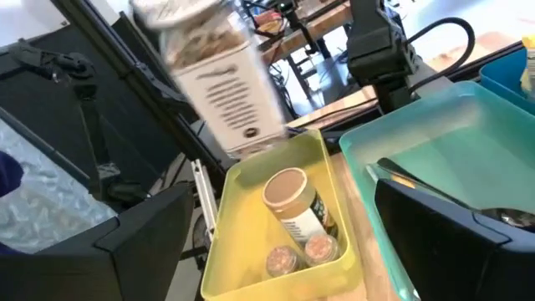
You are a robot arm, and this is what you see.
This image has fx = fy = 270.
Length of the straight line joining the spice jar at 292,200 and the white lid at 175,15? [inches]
8.6 in
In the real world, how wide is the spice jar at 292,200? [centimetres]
5.1 cm
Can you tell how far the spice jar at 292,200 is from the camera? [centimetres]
29.3 cm
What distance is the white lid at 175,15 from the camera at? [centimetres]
11.9 cm
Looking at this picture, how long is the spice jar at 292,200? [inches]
3.3 in
